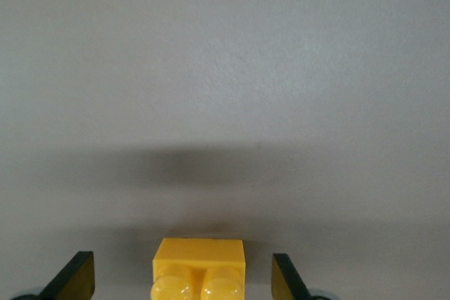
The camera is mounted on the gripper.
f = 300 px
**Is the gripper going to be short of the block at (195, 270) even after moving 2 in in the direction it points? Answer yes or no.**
No

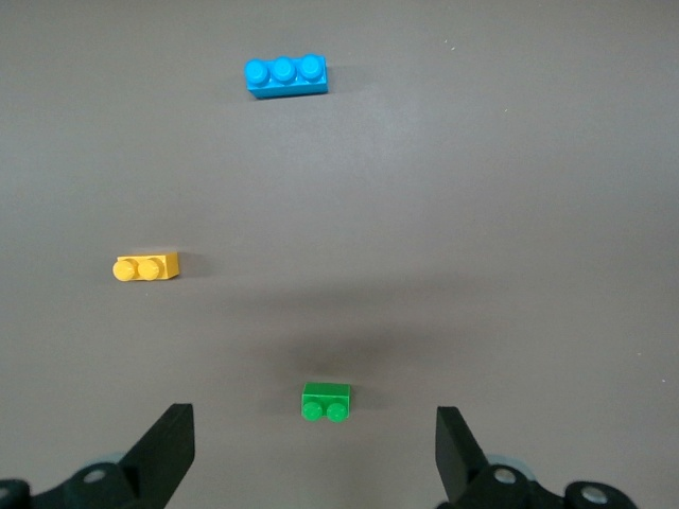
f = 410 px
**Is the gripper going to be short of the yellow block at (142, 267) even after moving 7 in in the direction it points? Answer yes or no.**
Yes

